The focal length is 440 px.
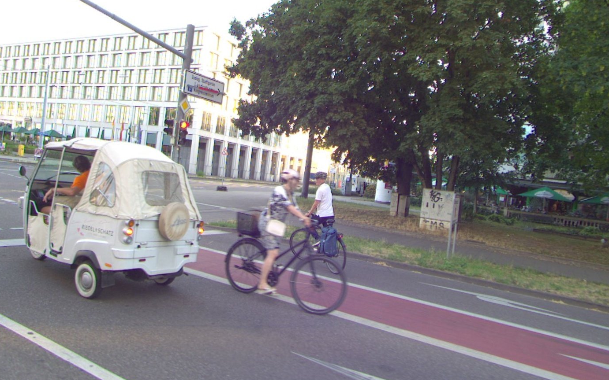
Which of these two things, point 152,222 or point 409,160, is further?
point 409,160

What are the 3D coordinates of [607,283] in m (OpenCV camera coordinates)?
(7.29, 2.18, 11.17)

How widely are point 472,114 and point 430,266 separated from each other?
5.92m

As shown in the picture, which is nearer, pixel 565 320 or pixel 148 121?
pixel 565 320

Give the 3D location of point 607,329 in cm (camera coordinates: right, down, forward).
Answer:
(462, 206, 709)

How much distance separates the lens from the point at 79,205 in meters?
5.34

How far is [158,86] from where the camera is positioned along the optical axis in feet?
236

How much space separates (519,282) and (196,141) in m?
63.1

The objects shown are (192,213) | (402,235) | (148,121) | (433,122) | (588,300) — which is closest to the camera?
(192,213)

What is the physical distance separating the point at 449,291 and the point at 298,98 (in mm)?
9019

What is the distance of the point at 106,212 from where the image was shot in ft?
14.9

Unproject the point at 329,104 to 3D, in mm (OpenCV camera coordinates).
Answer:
(813, -2756, 14640)

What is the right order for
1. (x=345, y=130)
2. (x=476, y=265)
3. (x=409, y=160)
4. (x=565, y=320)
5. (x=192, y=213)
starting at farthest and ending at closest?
(x=409, y=160) → (x=345, y=130) → (x=476, y=265) → (x=565, y=320) → (x=192, y=213)

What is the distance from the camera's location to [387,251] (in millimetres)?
11648

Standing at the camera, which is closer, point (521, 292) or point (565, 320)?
point (565, 320)

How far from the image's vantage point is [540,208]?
4266 centimetres

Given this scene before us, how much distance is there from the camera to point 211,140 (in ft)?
234

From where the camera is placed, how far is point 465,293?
8.45m

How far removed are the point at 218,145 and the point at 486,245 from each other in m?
64.8

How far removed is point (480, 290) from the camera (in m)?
8.93

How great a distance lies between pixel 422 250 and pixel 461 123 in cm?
388

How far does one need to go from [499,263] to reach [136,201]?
10.8 meters

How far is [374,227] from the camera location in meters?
16.8
